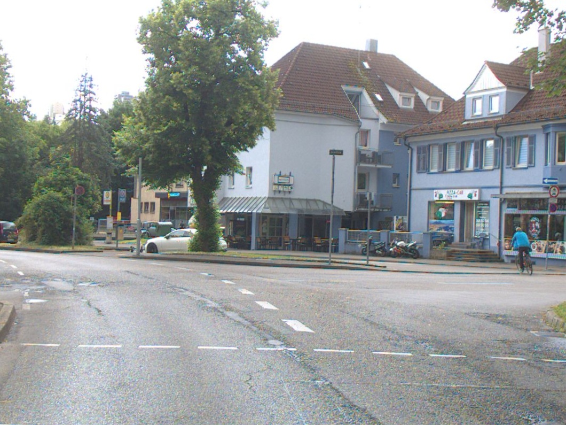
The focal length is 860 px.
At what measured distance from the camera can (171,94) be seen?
36.0m

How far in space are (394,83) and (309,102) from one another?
877 cm

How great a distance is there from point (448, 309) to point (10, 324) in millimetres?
8763

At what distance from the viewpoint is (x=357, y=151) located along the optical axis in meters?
58.7

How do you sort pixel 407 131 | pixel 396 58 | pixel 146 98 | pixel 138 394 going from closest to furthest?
pixel 138 394, pixel 146 98, pixel 407 131, pixel 396 58

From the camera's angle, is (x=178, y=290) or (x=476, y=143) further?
(x=476, y=143)

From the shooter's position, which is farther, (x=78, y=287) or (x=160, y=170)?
(x=160, y=170)

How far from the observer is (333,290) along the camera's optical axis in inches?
797

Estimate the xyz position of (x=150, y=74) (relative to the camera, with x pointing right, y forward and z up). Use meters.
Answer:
(-5.47, 35.41, 5.43)

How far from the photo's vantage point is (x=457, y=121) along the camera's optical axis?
52.2 meters

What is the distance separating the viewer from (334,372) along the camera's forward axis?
887cm

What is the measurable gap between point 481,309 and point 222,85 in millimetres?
21869

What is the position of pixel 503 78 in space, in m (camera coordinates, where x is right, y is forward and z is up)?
(12.48, 49.07, 7.18)

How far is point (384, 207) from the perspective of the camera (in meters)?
59.5

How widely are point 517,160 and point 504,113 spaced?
2.78m

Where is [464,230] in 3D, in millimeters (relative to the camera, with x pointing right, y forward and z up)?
(10684, 51101, -998)

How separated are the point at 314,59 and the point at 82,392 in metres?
57.3

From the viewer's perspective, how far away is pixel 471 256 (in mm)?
47385

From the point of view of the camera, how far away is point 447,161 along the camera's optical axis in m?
52.4

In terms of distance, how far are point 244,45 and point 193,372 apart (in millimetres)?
28146

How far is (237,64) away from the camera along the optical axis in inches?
1343

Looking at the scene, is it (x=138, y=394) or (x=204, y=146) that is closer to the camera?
(x=138, y=394)

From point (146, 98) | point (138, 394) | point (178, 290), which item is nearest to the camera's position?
point (138, 394)
